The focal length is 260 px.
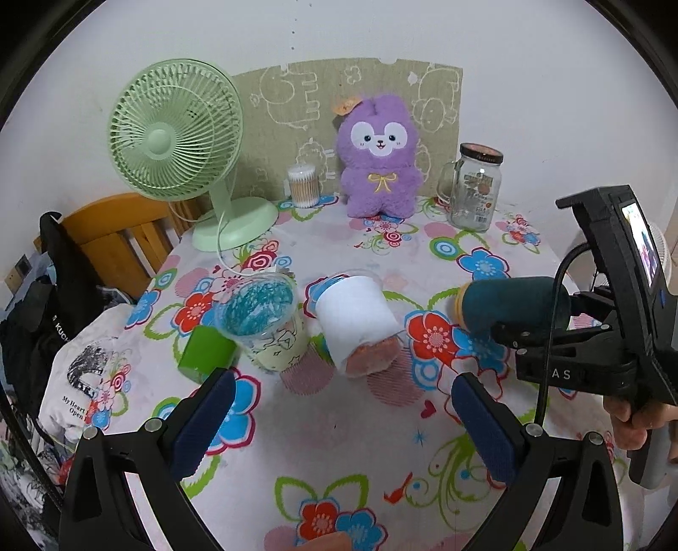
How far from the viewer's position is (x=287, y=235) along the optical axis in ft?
1.370

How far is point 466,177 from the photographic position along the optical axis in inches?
13.48

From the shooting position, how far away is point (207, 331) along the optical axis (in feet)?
0.739

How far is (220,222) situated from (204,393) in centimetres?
38.5

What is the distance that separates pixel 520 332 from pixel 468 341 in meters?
0.088

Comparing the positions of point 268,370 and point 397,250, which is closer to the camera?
point 268,370

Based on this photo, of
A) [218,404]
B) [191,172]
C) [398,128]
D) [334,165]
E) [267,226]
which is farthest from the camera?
[334,165]

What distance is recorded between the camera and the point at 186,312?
310 millimetres

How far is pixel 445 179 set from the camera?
0.462 m

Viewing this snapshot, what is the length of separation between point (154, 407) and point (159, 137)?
31.9cm

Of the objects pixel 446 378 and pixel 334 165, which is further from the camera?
pixel 334 165

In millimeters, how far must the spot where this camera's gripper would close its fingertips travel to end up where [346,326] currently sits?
79

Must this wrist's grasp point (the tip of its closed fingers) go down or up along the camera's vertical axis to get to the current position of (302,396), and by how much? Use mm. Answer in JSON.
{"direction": "down", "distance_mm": 58}

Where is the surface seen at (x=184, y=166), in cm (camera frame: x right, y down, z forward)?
(-20.5, -16.9, 26.4)

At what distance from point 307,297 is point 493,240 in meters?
0.321

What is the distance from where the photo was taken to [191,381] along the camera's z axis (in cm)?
23.9

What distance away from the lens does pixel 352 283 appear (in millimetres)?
228

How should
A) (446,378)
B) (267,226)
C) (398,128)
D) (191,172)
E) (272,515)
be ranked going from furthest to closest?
(267,226), (398,128), (191,172), (446,378), (272,515)

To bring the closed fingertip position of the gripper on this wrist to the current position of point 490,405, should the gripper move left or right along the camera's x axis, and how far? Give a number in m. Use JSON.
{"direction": "right", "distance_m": 0.055}

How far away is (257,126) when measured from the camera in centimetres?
40.5

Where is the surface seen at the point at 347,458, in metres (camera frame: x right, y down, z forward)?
(0.005, 0.134, 0.184)

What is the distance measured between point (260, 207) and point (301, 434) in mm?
398

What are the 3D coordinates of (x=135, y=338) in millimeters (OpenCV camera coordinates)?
(-292, 61, 281)

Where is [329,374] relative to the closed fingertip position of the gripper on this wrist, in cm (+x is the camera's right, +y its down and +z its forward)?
(-1.2, 4.0, 11.1)

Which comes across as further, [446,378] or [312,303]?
[312,303]

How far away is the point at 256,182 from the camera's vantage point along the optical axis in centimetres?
49.2

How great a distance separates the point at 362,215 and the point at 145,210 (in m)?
0.513
